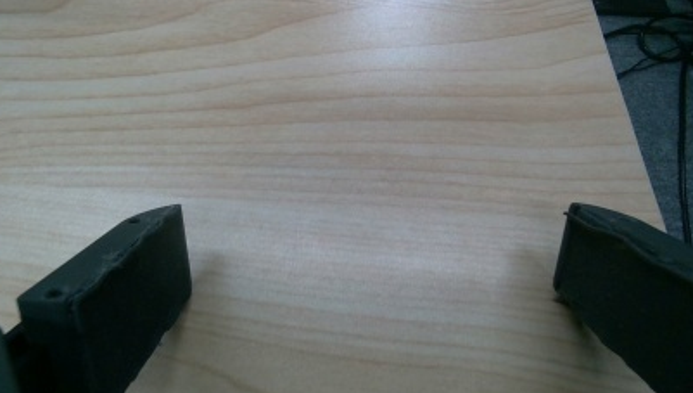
Q: Has the spot at column 368, row 326 got more than 200 millimeters of space between it and the camera?
A: Nope
Q: How far off is the spot at column 247, row 205 from whoever took this picture in mm? A rough figure will do. Digits only.
A: 105
Q: farther from camera: the spot at column 125, row 32 or the spot at column 505, row 180?
A: spot at column 125, row 32
Q: What depth would a depth sensor at the camera report for the spot at column 374, row 160 in mm? A rough figure will do. Digits only.
A: 112
Q: The spot at column 263, row 385 further away than the spot at column 57, row 68?
A: Nope
Q: How far apart are the spot at column 368, row 326 and the spot at column 374, row 160 in real space, point to point in mm? A rough figure will do. Digits only.
A: 47
Q: Straight-line distance, the spot at column 247, row 205 to the spot at column 57, row 68 in mm? A rough figure will do. Digits only.
A: 89
